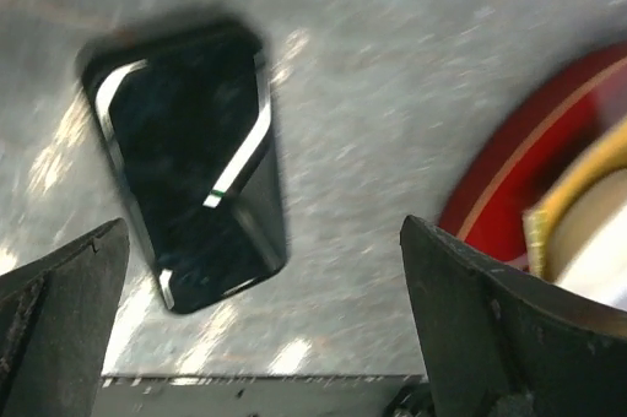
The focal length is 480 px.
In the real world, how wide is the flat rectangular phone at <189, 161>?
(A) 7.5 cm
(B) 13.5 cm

(A) 7.5 cm

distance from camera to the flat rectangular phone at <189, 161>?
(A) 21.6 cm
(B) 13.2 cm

(A) 21.6 cm

